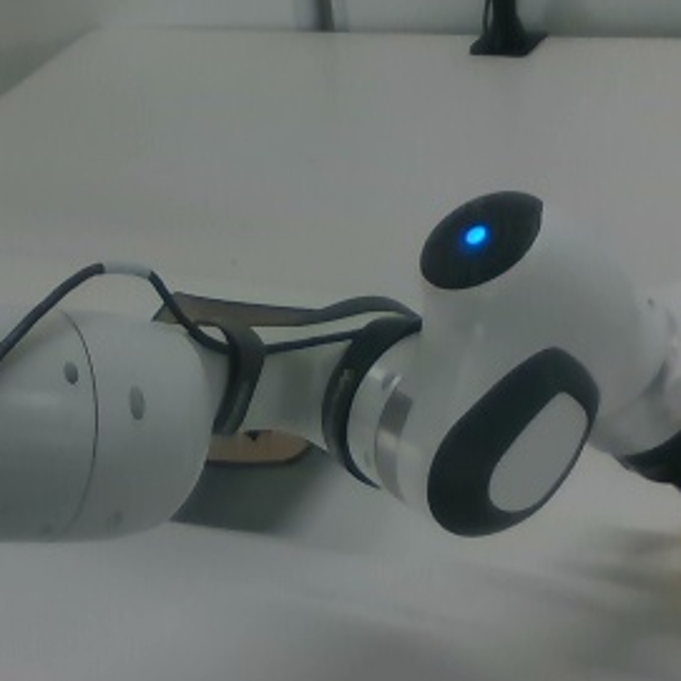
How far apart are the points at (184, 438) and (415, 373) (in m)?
0.18
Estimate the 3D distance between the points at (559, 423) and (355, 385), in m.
0.12
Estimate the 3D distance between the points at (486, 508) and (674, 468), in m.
0.17
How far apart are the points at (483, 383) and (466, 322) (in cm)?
3.3
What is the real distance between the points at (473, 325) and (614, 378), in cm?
10.1
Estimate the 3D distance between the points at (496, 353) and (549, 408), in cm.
4.0
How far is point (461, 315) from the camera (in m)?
0.79
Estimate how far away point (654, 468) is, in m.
0.91
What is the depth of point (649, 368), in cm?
83.7
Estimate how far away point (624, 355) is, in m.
0.83
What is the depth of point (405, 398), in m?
0.81
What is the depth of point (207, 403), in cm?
70.3
